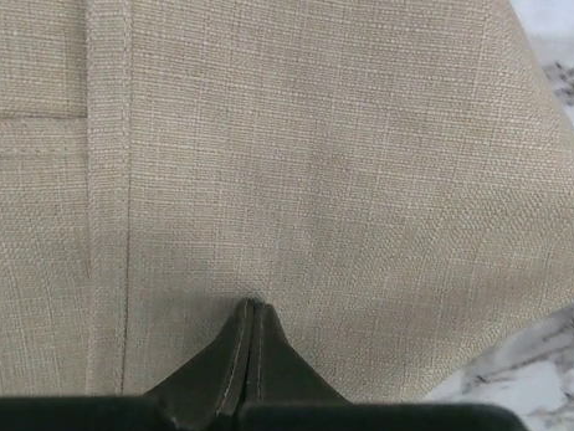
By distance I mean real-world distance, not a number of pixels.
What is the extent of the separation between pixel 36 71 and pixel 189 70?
37 millimetres

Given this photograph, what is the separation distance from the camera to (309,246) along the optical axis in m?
0.143

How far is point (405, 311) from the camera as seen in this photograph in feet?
0.490

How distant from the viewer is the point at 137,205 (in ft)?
0.430

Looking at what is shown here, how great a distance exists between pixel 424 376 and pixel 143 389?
0.294 ft

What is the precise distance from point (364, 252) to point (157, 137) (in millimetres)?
67

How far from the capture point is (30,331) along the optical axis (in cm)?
13.6

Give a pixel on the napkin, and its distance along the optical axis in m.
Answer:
(348, 137), 0.136 m

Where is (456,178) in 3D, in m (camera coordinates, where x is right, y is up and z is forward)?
(0.047, 0.010, 0.138)

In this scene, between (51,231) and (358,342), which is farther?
(358,342)

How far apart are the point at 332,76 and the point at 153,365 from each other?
99mm

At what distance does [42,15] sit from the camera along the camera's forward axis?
11.8 cm

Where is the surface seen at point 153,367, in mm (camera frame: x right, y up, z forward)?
(-41, -47, 146)

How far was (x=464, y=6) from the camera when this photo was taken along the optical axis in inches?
5.05

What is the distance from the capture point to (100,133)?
4.92 inches

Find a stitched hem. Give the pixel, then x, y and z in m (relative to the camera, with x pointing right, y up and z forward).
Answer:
(107, 137), at (-0.046, 0.020, 0.125)

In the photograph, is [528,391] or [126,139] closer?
[126,139]

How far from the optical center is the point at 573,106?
0.161 metres
